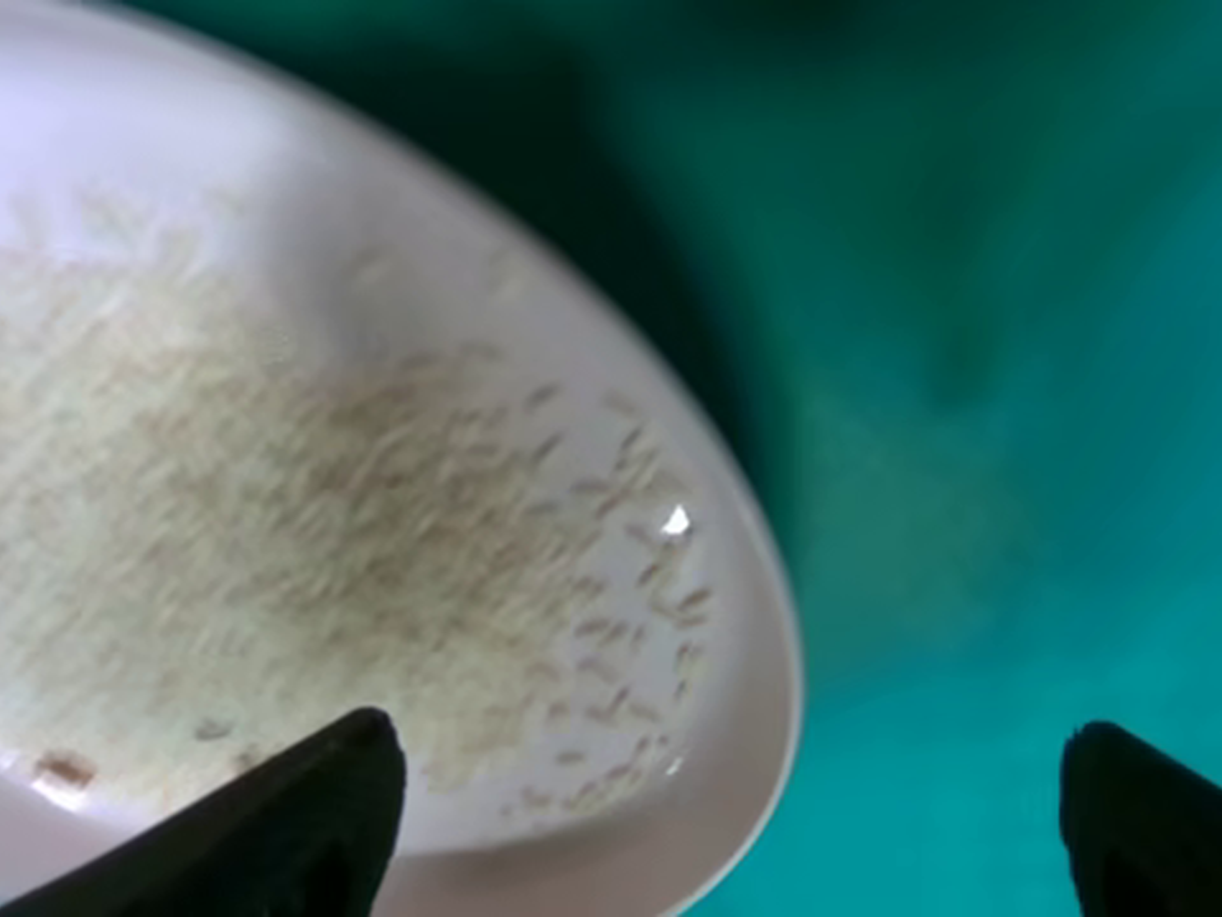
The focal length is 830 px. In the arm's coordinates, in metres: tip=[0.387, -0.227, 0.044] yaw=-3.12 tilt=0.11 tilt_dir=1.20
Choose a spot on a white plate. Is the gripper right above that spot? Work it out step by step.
White plate: pixel (85, 110)
Going straight down, the gripper lands at: (740, 553)
Offset right in the picture ≈ -0.080 m
Offset up in the picture ≈ 0.063 m
Picture right, in the arm's axes = (cos(yaw), sin(yaw)) = (cos(-3.12), sin(-3.12)) = (-1.000, -0.022)
Picture up, in the arm's axes = (-sin(yaw), cos(yaw)) = (0.022, -1.000)
Move = offset right · picture right + offset up · picture up = -0.080 · (-1.000, -0.022) + 0.063 · (0.022, -1.000) = (0.081, -0.061) m
Target = tip + move = (0.387, -0.227) + (0.081, -0.061) = (0.468, -0.288) m
Distance to move = √(0.081² + (-0.061)²) = 0.101 m
Lined up (within 0.02 m)? 0.101 ≥ 0.02, so no
